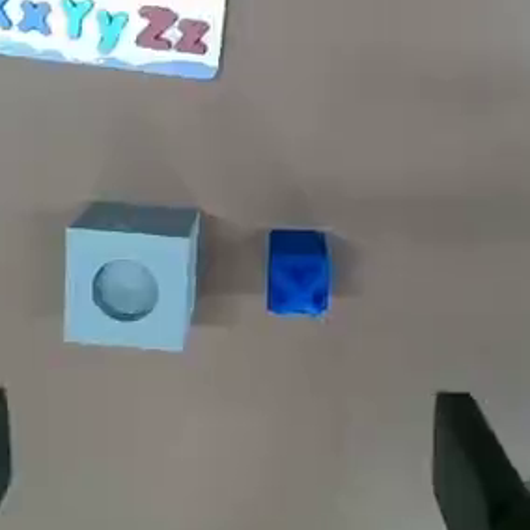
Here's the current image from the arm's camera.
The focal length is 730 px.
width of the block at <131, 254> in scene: 9.5 centimetres
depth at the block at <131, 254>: 53.3 centimetres
